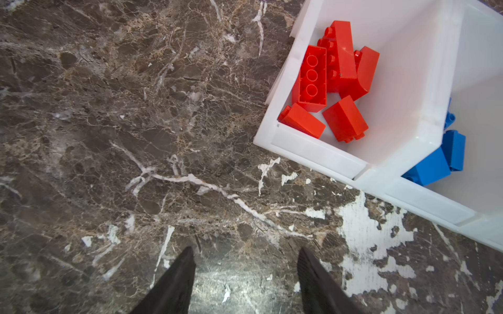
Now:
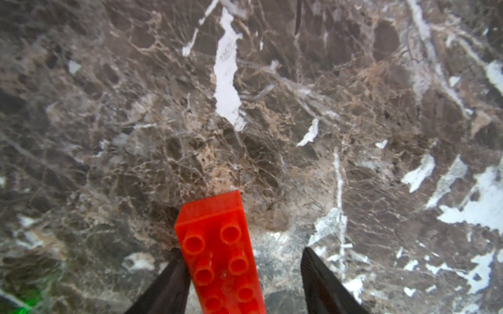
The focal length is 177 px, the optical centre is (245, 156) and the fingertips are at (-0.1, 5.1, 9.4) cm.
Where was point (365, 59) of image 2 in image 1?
[238, 244]
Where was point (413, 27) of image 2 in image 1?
[255, 219]
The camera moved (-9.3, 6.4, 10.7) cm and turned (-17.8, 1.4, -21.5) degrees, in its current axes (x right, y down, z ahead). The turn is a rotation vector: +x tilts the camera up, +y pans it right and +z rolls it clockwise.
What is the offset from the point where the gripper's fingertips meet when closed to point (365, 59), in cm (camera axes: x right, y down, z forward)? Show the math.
Match in image 1: (238, 244)
Lens distortion: small
With the camera's turn undone = (238, 244) rotated by (17.8, -1.4, 21.5) degrees = (215, 176)
Shift in x = 215 - 365 = -150 px
Pixels from centre = 215 - 245 = -30 px
Depth = (focal length * move right - pixels from centre * move ahead) / shift = (177 * (-9.3) - (-30) * 10.7) / (-150) = (-1646.1 - (-321)) / (-150) = -1325.1 / (-150) = 8.8 cm
Right of the camera: about 6.0 cm
Down from the camera: about -4.5 cm
From the fingertips = (right, down, depth) - fingertips = (6.0, -4.5, 8.8) - (-0.1, 5.1, 9.4) = (6.1, -9.6, -0.6) cm
Between the fingers? no
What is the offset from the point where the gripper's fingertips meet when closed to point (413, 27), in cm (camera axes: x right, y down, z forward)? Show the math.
Match in image 1: (255, 219)
Lens distortion: small
With the camera's turn undone = (255, 219) rotated by (17.8, -1.4, 21.5) degrees = (238, 161)
Shift in x = 238 - 413 = -175 px
Pixels from centre = 238 - 245 = -7 px
Depth = (focal length * move right - pixels from centre * move ahead) / shift = (177 * (-9.3) - (-7) * 10.7) / (-175) = (-1646.1 - (-74.9)) / (-175) = -1571.2 / (-175) = 9.0 cm
Right of the camera: about 8.6 cm
Down from the camera: about -6.2 cm
From the fingertips = (right, down, depth) - fingertips = (8.6, -6.2, 9.0) - (-0.1, 5.1, 9.4) = (8.7, -11.3, -0.4) cm
Between the fingers? no
